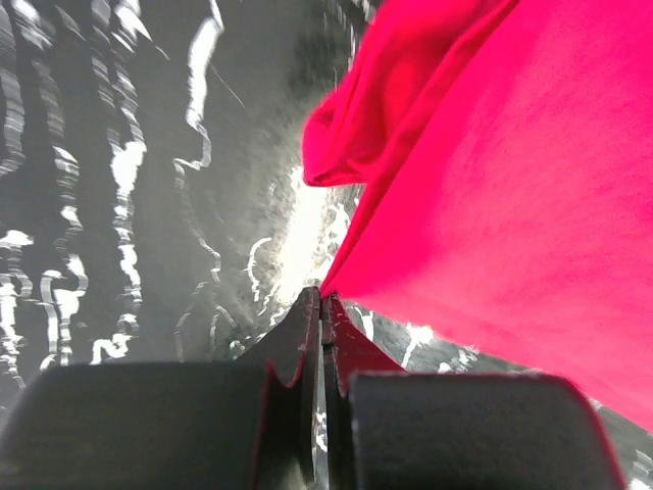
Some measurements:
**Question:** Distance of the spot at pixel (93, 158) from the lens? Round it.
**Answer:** 0.22 metres

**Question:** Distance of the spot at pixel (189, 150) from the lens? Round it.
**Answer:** 0.20 metres

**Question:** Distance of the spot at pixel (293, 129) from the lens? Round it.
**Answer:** 0.19 metres

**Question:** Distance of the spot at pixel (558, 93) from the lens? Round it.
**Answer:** 0.15 metres

